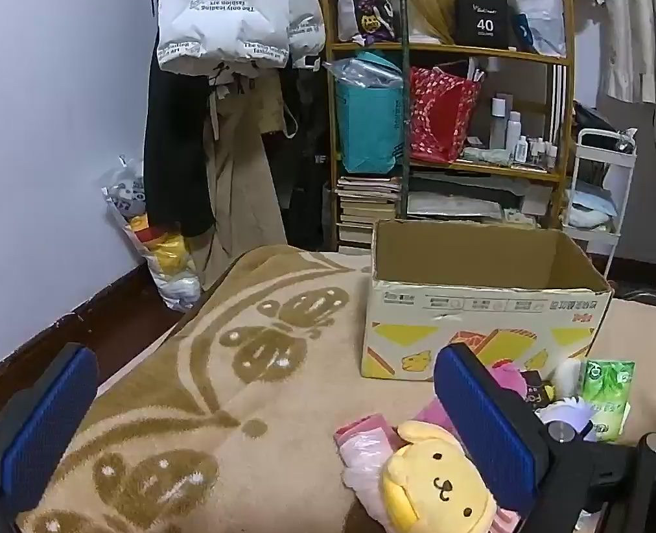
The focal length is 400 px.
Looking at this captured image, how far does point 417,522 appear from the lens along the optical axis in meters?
0.214

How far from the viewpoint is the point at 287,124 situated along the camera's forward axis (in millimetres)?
1155

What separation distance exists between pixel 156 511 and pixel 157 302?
3.656 ft

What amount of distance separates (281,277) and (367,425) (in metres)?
0.315

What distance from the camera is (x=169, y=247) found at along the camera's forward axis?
1094mm

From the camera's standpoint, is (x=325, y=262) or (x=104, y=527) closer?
(x=104, y=527)

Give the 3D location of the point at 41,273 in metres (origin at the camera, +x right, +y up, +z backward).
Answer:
(-0.784, -0.035, -0.901)

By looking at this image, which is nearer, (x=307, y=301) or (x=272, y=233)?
(x=307, y=301)

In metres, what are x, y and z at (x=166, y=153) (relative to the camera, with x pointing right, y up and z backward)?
(-0.411, 0.287, -0.939)

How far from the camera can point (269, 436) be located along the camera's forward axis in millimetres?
328

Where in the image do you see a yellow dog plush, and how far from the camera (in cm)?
(438,499), 22.1 cm

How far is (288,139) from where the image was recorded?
46.70 inches

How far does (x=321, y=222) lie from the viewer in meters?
1.262

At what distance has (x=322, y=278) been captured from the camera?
22.55 inches

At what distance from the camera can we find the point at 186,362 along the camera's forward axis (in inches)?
16.39

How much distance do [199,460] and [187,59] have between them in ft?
2.377

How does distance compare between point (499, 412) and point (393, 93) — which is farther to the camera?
point (393, 93)

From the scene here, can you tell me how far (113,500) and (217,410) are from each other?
0.440 feet
